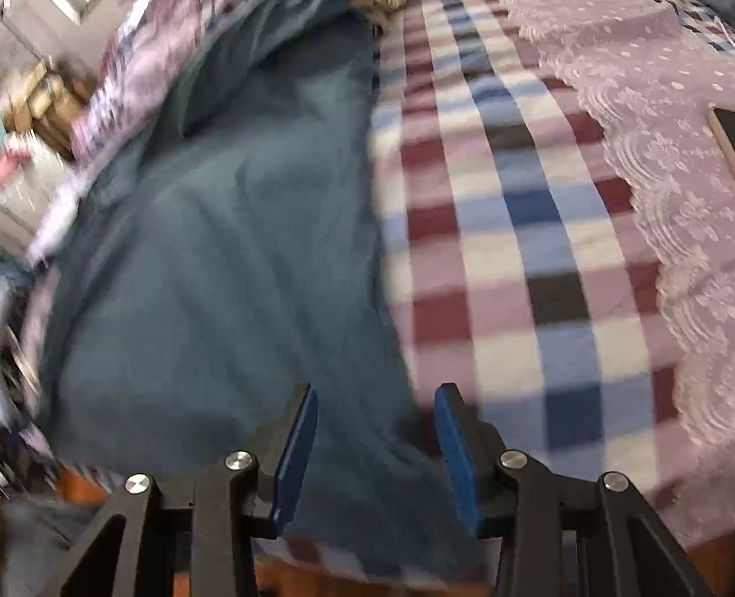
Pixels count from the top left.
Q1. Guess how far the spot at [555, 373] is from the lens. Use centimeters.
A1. approx. 12.2 centimeters

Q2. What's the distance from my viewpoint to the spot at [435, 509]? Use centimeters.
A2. approx. 12.0 centimeters

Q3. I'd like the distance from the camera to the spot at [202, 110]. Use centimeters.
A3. approx. 33.2 centimeters

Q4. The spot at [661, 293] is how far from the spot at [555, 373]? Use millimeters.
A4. approx. 64 millimeters

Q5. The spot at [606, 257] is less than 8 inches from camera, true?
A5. yes

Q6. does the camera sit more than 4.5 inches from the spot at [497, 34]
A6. yes

